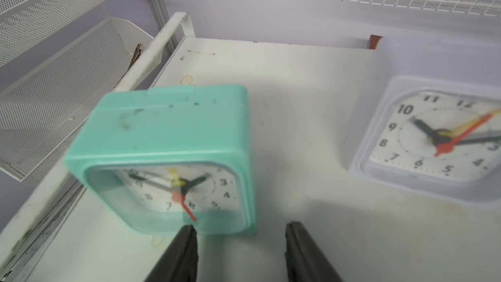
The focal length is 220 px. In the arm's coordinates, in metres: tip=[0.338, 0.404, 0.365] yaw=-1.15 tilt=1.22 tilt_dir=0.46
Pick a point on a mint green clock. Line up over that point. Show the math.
Mint green clock: pixel (159, 151)
Spot straight below the gripper: (241, 235)
Gap right in the image ≈ -0.018 m
Gap up in the image ≈ 0.008 m
Image right, in the arm's axes = (cos(yaw), sin(yaw)) = (cos(-1.15), sin(-1.15)) = (0.408, -0.913)
Image up, in the arm's axes = (-sin(yaw), cos(yaw)) = (0.913, 0.408)
Move = gap right × image right + gap up × image up = -0.018 × (0.408, -0.913) + 0.008 × (0.913, 0.408) = (0.000, 0.020) m
Goal = tip + move = (0.338, 0.404) + (0.000, 0.020) = (0.338, 0.424) m
Distance to move = √(0.000² + 0.020²) = 0.02000 m
Already lined up (within 0.02 m)? 0.02000 ≥ 0.02, so no
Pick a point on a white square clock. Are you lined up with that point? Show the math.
White square clock: pixel (453, 124)
Spot straight below the gripper: (241, 235)
Gap right in the image ≈ 0.086 m
Gap up in the image ≈ 0.027 m
Image right, in the arm's axes = (cos(yaw), sin(yaw)) = (cos(-1.15), sin(-1.15)) = (0.408, -0.913)
Image up, in the arm's axes = (-sin(yaw), cos(yaw)) = (0.913, 0.408)
Move = gap right × image right + gap up × image up = 0.086 × (0.408, -0.913) + 0.027 × (0.913, 0.408) = (0.060, -0.068) m
Goal = tip + move = (0.338, 0.404) + (0.060, -0.068) = (0.398, 0.336) m
Distance to move = √(0.060² + (-0.068)²) = 0.091 m
Lined up (within 0.02 m)? 0.091 ≥ 0.02, so no
